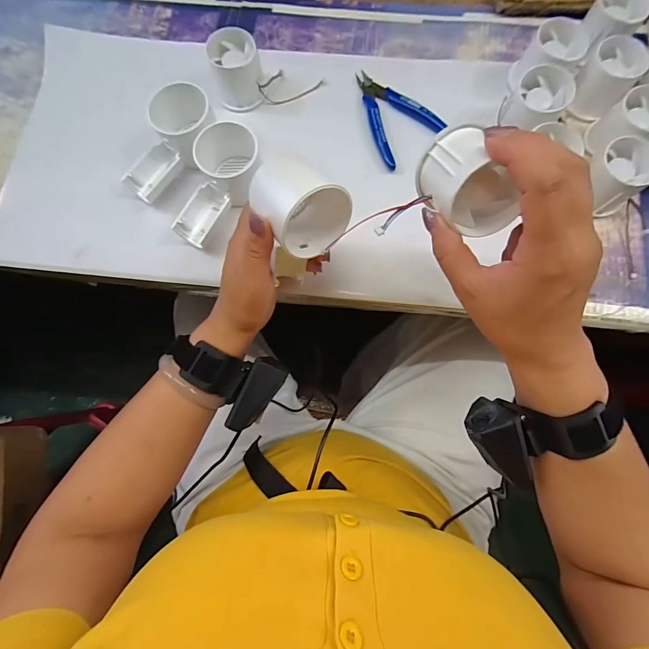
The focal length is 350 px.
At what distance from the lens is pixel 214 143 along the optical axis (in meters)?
0.36

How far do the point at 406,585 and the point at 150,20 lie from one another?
621mm

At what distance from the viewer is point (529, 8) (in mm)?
402

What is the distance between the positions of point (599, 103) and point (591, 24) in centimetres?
8.2

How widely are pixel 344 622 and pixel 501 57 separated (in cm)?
54.1

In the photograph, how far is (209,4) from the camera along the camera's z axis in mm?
433

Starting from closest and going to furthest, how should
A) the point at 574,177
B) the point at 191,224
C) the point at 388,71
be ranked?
the point at 574,177 < the point at 191,224 < the point at 388,71

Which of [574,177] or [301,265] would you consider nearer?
[574,177]

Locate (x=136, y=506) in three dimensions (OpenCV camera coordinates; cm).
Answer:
(-16.0, 15.5, 30.1)

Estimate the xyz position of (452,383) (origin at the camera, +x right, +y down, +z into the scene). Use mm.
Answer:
(192, 88, 530)

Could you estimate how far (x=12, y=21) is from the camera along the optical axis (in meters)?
0.43

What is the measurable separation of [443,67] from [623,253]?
0.913ft

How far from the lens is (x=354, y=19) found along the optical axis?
0.42 metres

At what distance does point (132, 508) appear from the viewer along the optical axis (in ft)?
0.98

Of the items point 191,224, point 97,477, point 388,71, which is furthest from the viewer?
point 388,71

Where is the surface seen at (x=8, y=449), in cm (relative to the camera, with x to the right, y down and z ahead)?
(-45.8, 18.1, 51.2)

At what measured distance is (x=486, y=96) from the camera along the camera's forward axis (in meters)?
0.39

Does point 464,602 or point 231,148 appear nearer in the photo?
point 464,602

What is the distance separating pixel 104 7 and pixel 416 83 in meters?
0.40

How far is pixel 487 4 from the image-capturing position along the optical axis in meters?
0.41

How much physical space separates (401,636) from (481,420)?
0.13 m

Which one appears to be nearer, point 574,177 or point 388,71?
point 574,177

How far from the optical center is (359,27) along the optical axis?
41.9 centimetres
